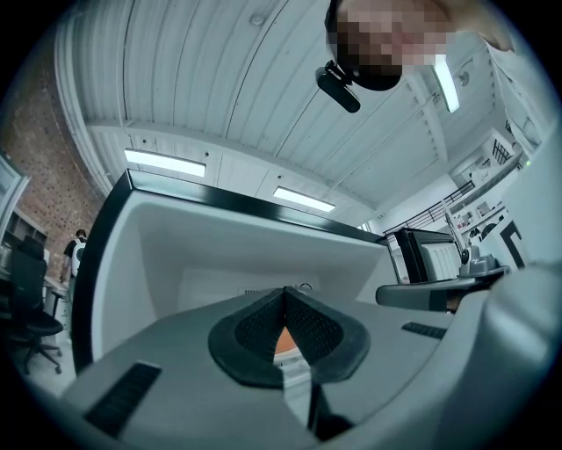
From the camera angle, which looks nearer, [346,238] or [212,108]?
[346,238]

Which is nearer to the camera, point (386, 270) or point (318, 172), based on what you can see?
point (386, 270)

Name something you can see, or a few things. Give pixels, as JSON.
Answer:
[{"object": "plate", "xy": [284, 340]}]

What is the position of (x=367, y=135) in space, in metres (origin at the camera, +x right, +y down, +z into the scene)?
(1.188, -1.239, 1.462)

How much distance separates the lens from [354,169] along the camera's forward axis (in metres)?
1.945

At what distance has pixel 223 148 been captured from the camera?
1409 millimetres

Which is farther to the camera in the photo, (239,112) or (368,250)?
(239,112)

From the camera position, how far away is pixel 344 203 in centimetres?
284.7

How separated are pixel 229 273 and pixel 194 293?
0.256ft

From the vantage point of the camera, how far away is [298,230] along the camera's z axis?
5.31 inches

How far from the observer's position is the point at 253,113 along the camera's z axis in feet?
4.068

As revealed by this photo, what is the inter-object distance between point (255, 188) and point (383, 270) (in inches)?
92.61

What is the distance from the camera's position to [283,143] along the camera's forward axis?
63.47 inches

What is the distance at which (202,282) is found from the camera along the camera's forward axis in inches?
8.60

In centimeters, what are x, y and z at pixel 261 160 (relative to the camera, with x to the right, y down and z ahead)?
(-27.7, -83.6, 162.2)

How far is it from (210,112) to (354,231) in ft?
6.116

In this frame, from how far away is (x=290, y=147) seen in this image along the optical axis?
1.663 meters

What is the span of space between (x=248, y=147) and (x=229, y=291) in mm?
1825
